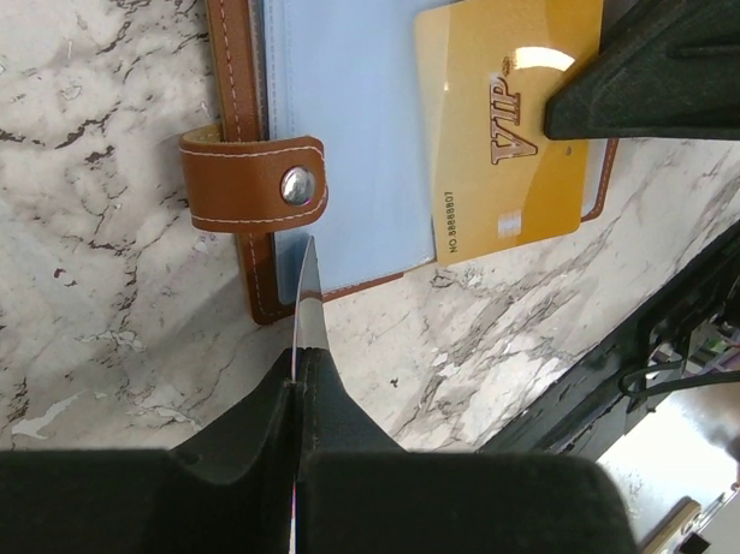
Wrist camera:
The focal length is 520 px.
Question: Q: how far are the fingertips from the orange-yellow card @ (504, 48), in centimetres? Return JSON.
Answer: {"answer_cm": 10.8}

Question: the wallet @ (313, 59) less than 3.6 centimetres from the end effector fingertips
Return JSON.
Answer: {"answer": false}

